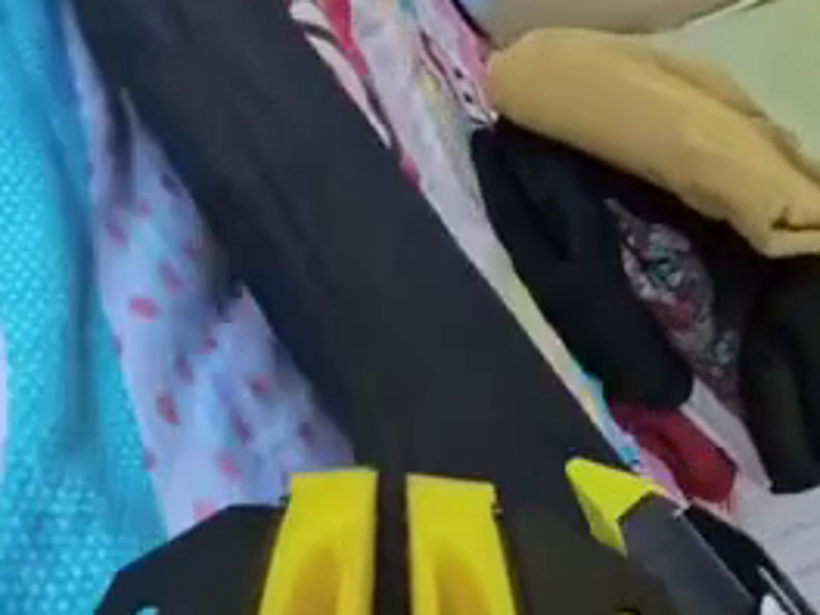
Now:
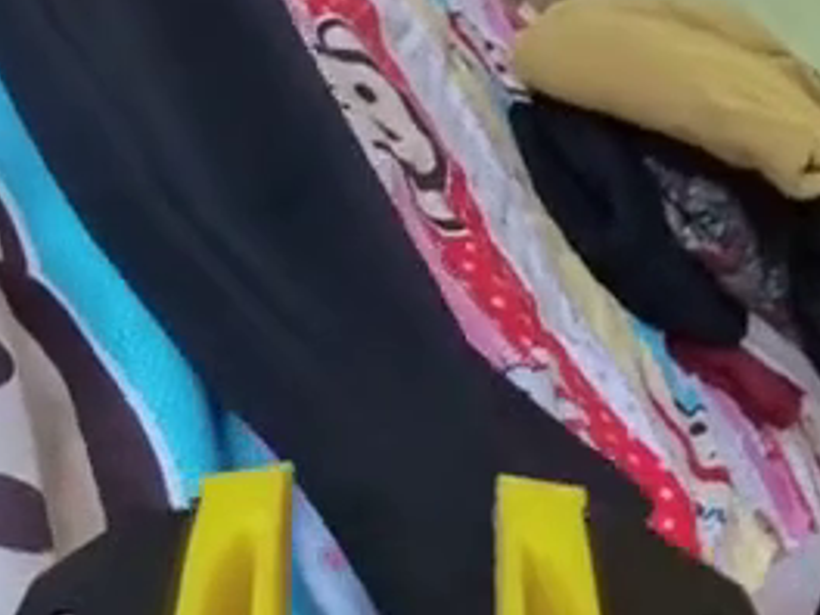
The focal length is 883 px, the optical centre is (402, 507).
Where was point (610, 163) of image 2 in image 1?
[570, 200]
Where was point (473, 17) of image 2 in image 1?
[445, 44]
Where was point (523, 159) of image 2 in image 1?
[480, 185]
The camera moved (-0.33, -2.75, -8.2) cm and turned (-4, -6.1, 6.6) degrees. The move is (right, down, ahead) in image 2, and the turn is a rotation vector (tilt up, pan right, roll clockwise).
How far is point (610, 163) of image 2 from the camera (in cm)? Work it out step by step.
Same point in image 1: (570, 200)
Lens distortion: too large to triangulate
Estimated depth: about 94.8 cm
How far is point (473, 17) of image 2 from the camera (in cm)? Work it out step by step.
Same point in image 1: (445, 44)
Lens distortion: too large to triangulate
Estimated depth: about 121.6 cm
